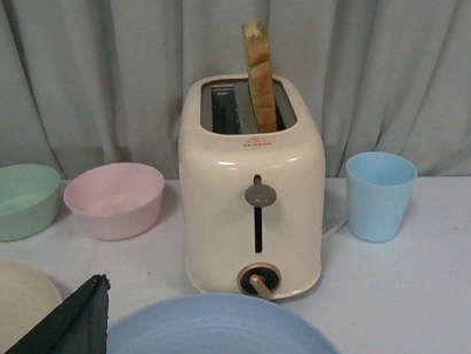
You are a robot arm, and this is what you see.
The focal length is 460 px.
Prompt: What distance separates the cream toaster @ [253, 186] from the camera (inches)?
Response: 13.9

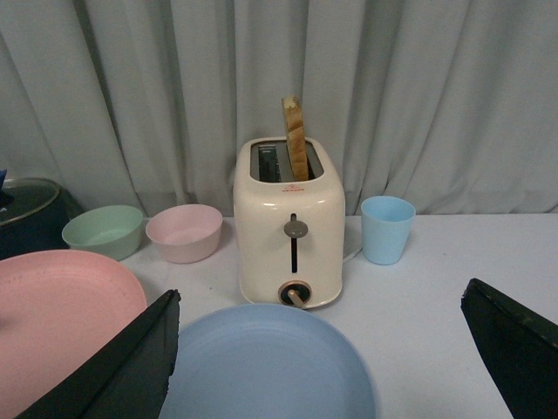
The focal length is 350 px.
Prompt: What distance separates the small green bowl @ [109, 231] from the camera (inches)?
Response: 23.3

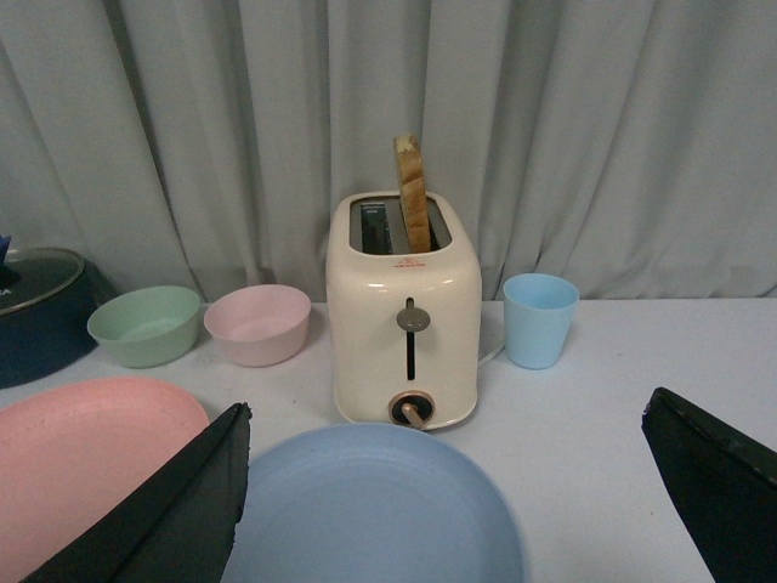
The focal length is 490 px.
Prompt: What distance separates the blue plate @ [376, 503] from the camera (inches)?
Response: 14.6

